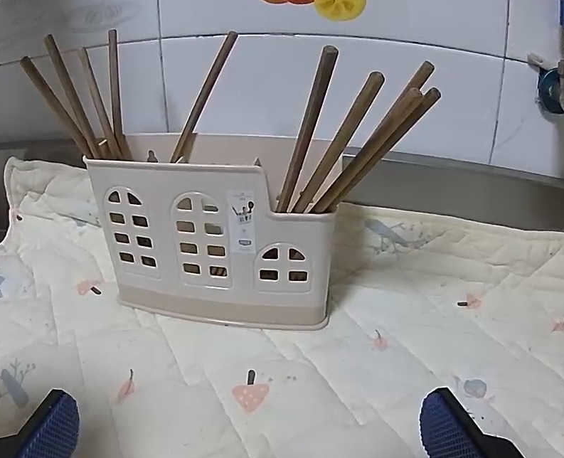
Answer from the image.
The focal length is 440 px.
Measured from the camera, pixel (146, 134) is 14 inches away.
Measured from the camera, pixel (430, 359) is 13 inches away.
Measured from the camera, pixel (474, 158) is 16 inches away.
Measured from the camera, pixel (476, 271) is 16 inches away.
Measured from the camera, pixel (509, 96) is 14 inches away.
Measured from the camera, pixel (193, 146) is 14 inches away.
